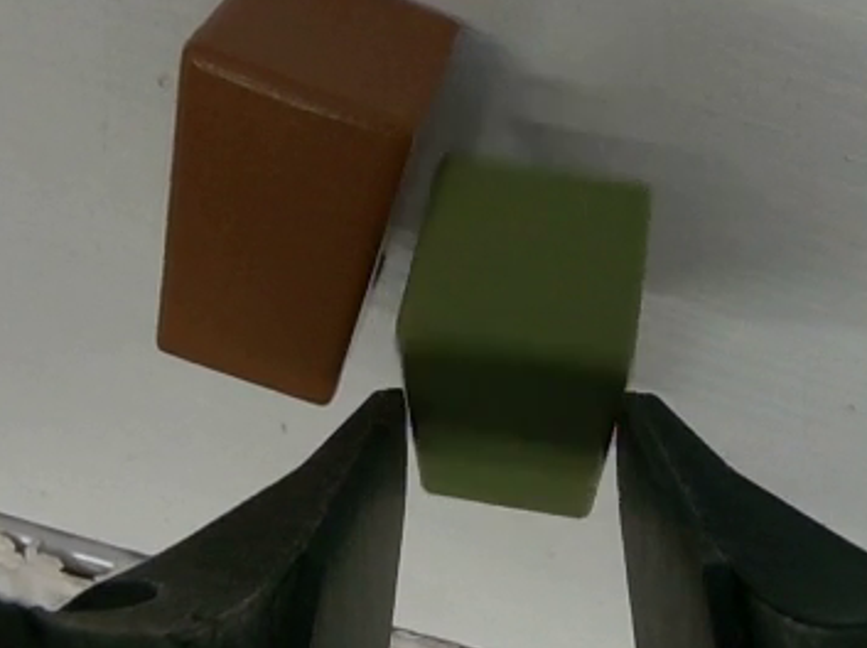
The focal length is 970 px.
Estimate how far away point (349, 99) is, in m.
0.12
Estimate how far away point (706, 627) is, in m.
0.08
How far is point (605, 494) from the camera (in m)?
0.21
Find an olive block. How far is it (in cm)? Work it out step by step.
Location: (521, 322)
Endpoints: (398, 316), (633, 355)
Size in the image = √((633 - 398)² + (355 - 316)²) = 238 px
Real size ≈ 2.9 cm
Depth = focal length · real size / size in the image = 970 · 2.9 / 238 = 11.8 cm
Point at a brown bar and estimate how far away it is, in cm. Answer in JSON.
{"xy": [300, 175], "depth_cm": 12.6}
